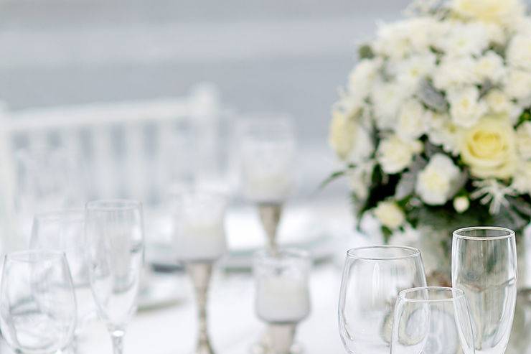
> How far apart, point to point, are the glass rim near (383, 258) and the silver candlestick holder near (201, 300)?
46.1 cm.
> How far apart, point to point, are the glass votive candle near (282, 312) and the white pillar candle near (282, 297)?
1.8 cm.
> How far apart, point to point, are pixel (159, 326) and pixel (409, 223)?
38.9 cm.
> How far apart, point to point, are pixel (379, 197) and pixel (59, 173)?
44.3 cm.
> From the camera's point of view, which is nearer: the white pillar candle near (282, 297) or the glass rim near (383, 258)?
The glass rim.
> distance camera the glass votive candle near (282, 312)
172.9 cm.
